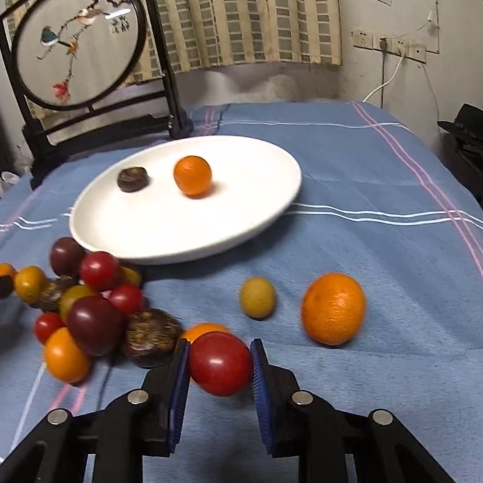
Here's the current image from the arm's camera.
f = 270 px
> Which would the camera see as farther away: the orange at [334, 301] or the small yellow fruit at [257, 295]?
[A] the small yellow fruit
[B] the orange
[A]
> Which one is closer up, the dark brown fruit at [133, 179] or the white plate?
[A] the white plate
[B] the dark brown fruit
[A]
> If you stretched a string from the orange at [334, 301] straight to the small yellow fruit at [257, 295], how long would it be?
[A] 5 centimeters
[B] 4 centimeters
[A]
